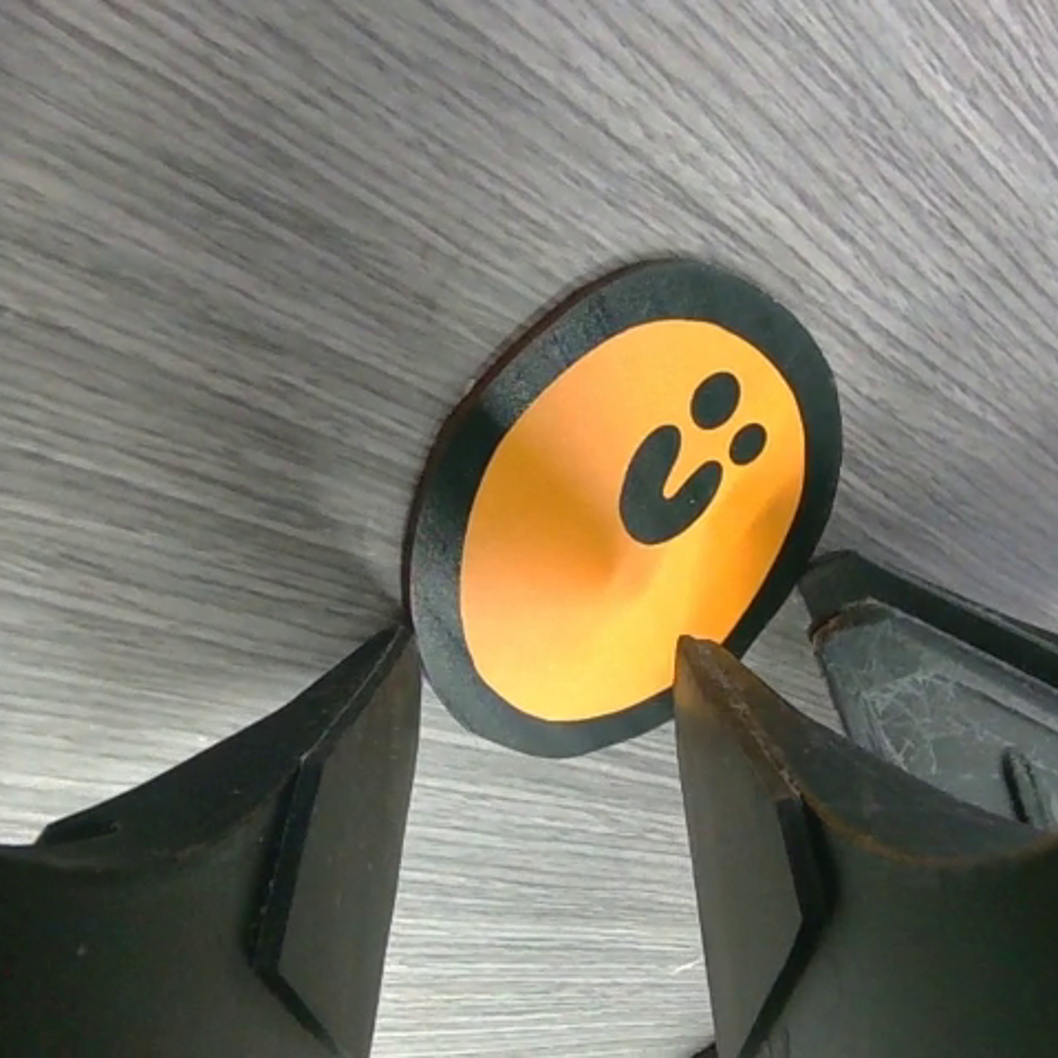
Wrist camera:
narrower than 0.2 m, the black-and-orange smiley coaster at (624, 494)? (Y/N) Y.
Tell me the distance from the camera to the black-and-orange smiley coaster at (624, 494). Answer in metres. 0.153 m.
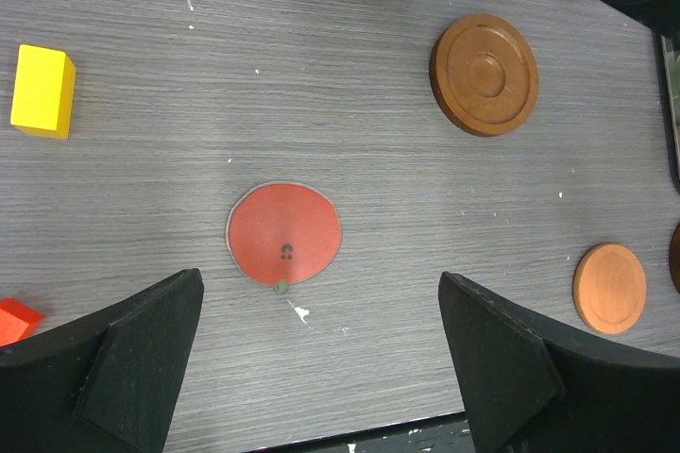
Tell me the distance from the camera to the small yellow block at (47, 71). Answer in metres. 0.248 m.
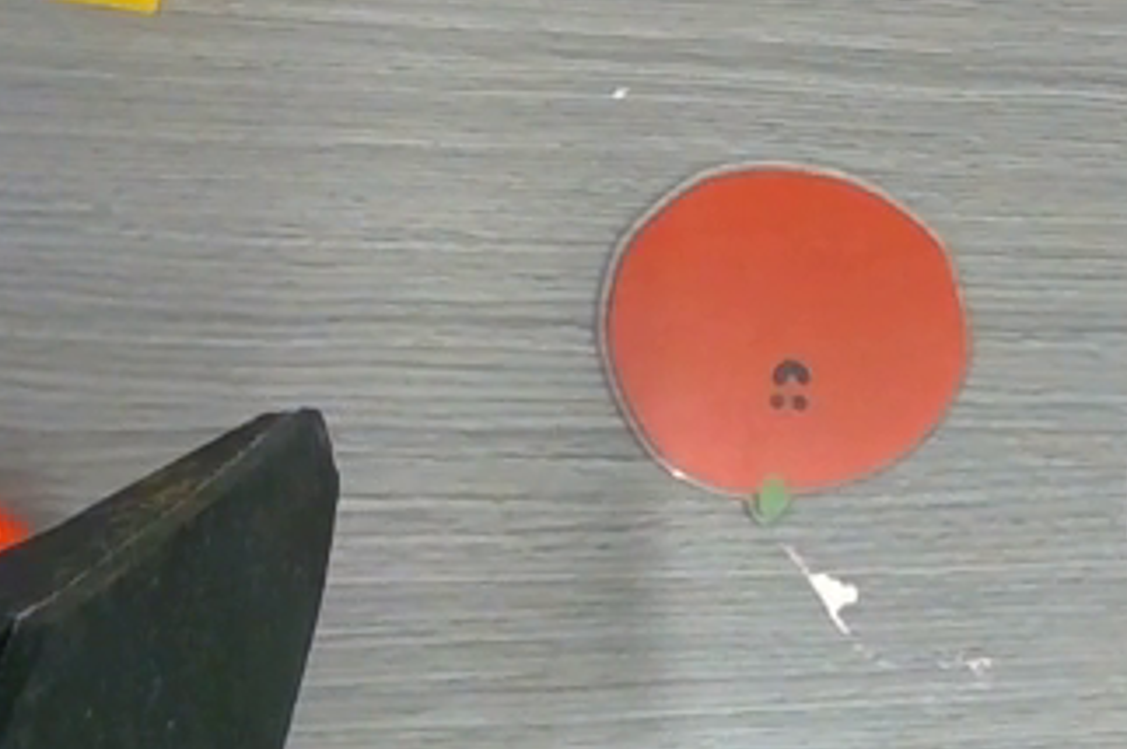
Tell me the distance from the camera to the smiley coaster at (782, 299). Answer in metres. 0.358 m.
